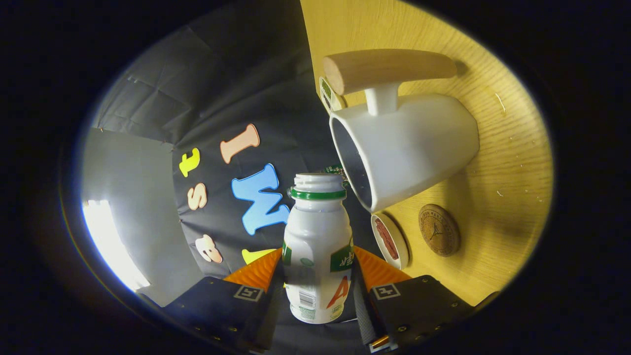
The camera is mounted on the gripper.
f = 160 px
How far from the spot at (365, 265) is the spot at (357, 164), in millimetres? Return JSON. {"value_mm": 88}
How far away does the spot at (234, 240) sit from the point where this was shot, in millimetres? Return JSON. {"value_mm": 818}
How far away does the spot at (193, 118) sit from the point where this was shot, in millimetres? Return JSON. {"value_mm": 824}
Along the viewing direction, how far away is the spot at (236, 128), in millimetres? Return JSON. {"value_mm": 893}
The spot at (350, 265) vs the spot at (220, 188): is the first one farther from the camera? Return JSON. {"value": false}
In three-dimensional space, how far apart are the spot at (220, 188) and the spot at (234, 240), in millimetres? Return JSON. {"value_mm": 375}
